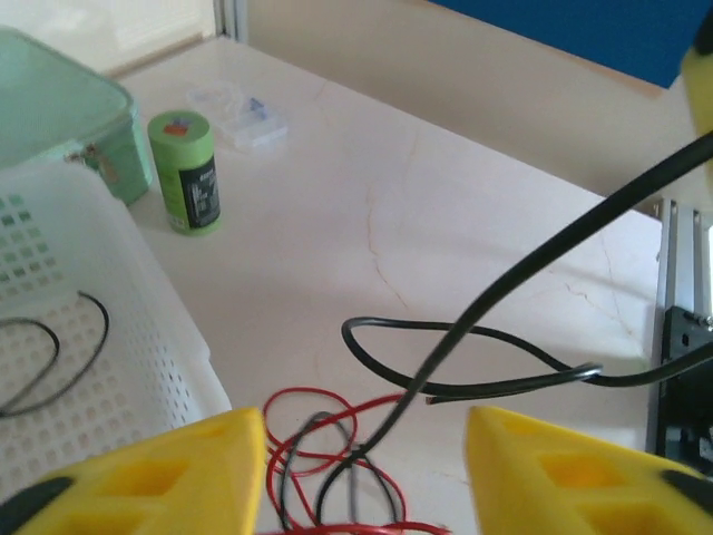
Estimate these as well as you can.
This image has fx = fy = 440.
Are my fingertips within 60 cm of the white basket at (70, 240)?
yes
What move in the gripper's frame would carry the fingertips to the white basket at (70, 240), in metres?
0.220 left, then 0.052 down, then 0.235 forward
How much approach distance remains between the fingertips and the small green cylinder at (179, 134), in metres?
0.293
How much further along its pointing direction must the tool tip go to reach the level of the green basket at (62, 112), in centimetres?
32.5
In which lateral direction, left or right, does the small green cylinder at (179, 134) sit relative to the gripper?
left
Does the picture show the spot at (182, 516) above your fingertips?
no
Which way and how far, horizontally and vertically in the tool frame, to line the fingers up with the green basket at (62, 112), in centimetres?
25.8 left, then 3.0 up
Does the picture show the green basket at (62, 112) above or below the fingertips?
above
